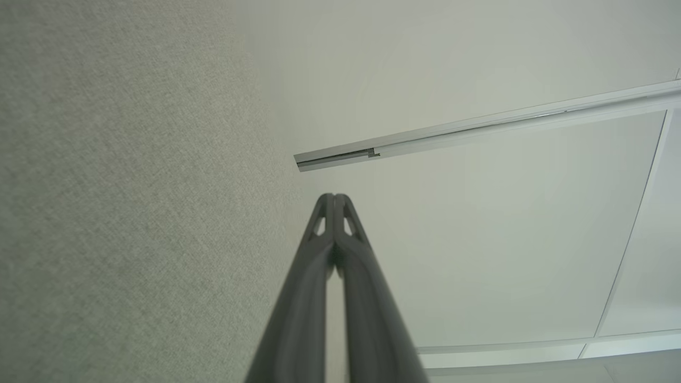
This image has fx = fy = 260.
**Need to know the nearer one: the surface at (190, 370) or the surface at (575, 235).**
surface at (190, 370)

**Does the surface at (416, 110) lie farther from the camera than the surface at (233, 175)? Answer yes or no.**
yes

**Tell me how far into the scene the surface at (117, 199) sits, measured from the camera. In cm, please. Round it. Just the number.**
15

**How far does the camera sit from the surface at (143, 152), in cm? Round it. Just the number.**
18

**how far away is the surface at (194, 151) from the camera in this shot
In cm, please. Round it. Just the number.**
22

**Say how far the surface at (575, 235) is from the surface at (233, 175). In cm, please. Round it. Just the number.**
102

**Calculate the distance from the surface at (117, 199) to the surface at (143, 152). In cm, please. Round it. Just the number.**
4

